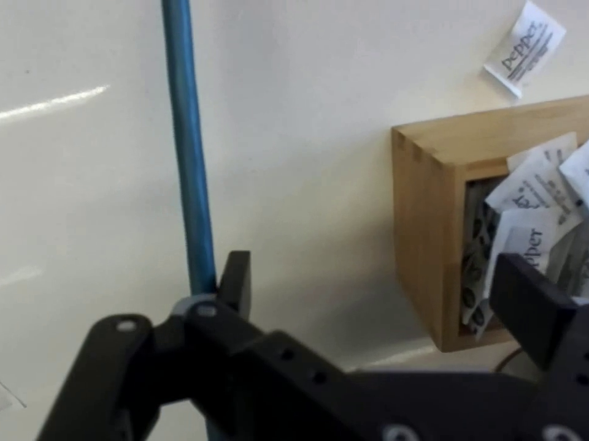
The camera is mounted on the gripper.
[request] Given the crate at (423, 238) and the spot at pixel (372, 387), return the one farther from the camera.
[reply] The crate at (423, 238).
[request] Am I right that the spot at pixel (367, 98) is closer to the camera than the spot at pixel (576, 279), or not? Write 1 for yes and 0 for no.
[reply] 0
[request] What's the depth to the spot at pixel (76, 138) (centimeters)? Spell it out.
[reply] Twenty centimetres.
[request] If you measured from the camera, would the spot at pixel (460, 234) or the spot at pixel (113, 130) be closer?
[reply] The spot at pixel (460, 234).
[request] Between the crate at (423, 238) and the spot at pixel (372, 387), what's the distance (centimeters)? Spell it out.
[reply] Twelve centimetres.
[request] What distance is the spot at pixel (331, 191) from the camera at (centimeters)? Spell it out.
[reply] Twenty-three centimetres.
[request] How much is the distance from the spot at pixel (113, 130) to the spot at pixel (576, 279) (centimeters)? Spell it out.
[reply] Twenty centimetres.
